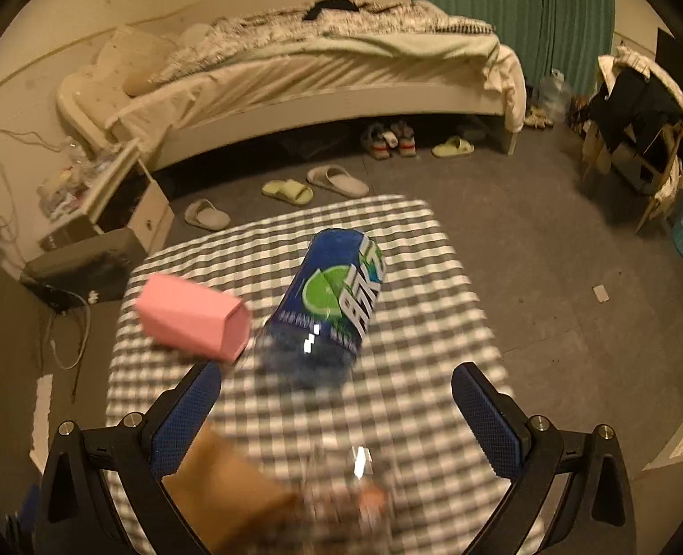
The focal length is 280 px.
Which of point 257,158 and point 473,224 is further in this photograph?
point 257,158

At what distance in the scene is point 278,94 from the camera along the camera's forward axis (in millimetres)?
908

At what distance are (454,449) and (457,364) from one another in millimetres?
70

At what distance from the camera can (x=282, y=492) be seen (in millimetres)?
124

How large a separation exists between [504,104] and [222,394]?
4.879 ft

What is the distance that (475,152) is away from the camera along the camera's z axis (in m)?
1.233

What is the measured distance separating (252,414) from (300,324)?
3.80 inches

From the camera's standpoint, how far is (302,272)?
0.197 meters

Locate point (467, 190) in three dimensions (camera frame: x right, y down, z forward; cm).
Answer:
(53.9, -37.4, 106.5)

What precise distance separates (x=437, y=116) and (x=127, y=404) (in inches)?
67.34

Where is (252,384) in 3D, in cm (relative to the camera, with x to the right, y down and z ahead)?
(-7.4, 8.9, 21.1)

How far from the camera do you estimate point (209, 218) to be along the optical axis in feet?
3.545

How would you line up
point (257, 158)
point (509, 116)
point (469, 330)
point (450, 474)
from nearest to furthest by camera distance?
point (450, 474) < point (469, 330) < point (509, 116) < point (257, 158)

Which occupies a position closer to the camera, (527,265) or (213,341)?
(213,341)

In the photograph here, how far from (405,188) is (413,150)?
284mm

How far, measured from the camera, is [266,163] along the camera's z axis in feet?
4.284

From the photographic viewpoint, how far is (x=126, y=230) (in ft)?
1.659

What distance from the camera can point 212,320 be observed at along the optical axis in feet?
0.631

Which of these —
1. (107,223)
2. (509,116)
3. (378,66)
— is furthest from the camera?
(509,116)

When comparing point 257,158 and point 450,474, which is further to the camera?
point 257,158

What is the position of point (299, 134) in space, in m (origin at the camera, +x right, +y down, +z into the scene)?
(-0.221, -0.761, 1.329)

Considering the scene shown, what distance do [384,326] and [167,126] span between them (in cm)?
124.2

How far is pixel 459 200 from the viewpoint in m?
1.033
